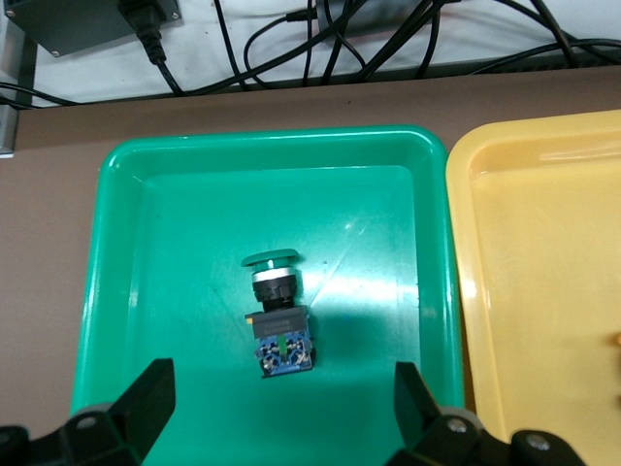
**Tell me which way, left or right, the TCP should go for the green tray at pixel column 350, row 196.**
Right, I think.

**Tell me which way, left or right, the TCP should go for the yellow tray at pixel column 536, row 183.**
Right, I think.

